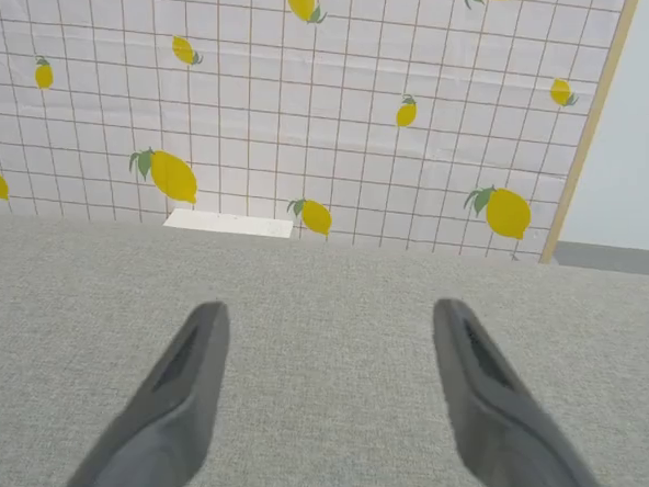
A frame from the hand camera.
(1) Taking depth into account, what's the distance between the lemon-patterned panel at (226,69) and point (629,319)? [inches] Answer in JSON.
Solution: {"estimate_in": 26.6}
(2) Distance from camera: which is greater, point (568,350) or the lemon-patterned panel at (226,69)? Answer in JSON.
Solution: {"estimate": "lemon-patterned panel at (226,69)"}
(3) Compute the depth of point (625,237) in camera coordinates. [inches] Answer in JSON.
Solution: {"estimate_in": 44.0}
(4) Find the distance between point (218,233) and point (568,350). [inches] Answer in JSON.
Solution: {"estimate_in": 10.6}
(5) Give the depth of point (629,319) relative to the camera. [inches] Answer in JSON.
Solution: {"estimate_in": 14.4}
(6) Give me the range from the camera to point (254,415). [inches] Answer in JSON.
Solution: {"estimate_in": 9.8}
